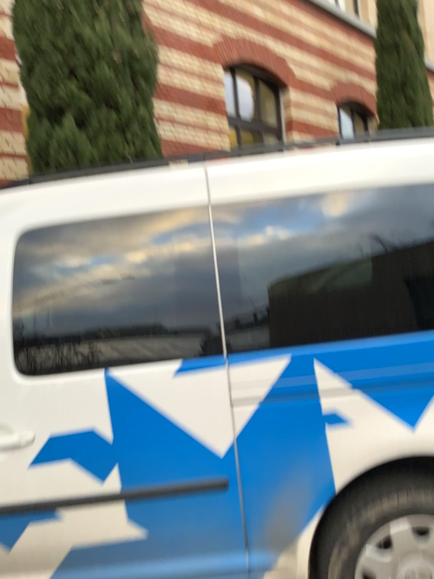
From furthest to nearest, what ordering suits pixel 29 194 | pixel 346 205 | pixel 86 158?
pixel 86 158 > pixel 29 194 > pixel 346 205

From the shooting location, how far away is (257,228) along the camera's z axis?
1688mm

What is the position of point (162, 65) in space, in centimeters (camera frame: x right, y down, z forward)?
(-48, -197, 431)

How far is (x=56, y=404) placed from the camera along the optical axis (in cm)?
158

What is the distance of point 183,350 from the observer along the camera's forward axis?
1595 millimetres

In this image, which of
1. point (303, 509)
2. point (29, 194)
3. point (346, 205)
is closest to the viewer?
point (303, 509)

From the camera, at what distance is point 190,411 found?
1563 mm

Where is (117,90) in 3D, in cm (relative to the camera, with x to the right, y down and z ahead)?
(-82, -160, 394)

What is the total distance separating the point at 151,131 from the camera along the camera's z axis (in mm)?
4129

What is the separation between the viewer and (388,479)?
173 centimetres

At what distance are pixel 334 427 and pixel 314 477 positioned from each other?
6.8 inches

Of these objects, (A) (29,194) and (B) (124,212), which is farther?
(A) (29,194)

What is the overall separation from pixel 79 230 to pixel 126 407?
65 cm

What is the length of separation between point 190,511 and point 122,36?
3747mm

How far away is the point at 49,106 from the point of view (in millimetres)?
3906

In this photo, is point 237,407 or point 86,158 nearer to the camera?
point 237,407

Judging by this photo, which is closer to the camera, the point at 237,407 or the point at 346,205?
the point at 237,407

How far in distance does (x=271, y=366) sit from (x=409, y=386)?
1.48ft

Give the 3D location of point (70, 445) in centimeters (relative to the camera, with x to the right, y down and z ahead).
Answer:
(-48, 54, 157)

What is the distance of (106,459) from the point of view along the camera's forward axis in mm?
1561

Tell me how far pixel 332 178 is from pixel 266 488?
3.62ft

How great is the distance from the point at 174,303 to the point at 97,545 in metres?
0.84

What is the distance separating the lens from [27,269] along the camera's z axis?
167cm
